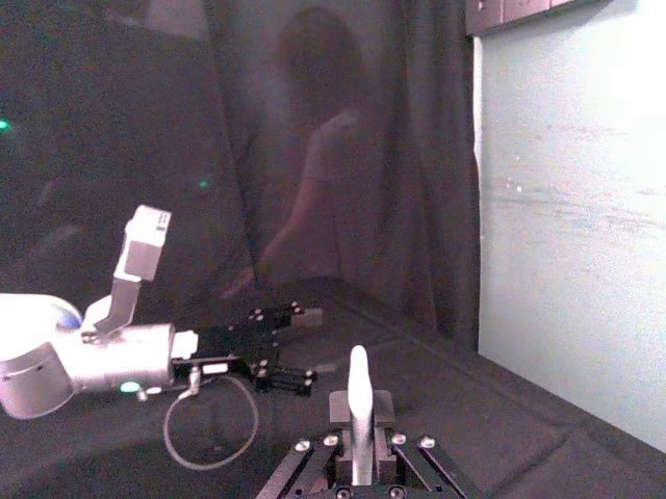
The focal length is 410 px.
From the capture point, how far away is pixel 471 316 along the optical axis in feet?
3.031

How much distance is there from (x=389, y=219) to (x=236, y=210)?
1.075 feet

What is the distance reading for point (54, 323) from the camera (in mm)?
360

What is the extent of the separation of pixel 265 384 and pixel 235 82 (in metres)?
0.581

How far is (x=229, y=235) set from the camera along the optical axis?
0.832 m

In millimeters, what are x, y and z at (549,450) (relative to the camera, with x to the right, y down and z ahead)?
(209, 193, 390)

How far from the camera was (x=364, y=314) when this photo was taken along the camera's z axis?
2.370 feet

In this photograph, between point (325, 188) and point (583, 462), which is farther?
point (325, 188)

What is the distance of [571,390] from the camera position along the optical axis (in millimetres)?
786

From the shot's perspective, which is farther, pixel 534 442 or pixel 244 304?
pixel 244 304

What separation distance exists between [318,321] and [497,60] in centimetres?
64.6

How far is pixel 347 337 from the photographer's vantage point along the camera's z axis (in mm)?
644

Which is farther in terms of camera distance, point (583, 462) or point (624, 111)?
point (624, 111)

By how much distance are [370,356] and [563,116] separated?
523 mm

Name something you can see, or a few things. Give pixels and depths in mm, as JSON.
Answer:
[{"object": "handle", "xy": [359, 395], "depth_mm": 147}]

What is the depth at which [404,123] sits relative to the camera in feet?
2.772

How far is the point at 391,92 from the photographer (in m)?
0.827

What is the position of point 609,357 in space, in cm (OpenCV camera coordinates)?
(48.5, 18.8, 71.1)
